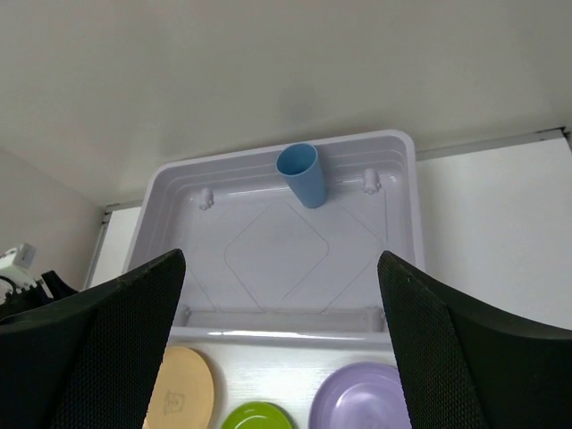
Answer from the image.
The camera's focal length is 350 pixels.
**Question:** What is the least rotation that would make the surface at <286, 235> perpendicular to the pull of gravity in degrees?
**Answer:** 0 deg.

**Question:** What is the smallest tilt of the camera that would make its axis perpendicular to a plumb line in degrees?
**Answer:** 55 deg.

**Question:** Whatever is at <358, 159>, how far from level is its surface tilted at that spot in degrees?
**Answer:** 83 deg.

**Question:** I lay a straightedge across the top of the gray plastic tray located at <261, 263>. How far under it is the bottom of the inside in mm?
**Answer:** 108 mm.

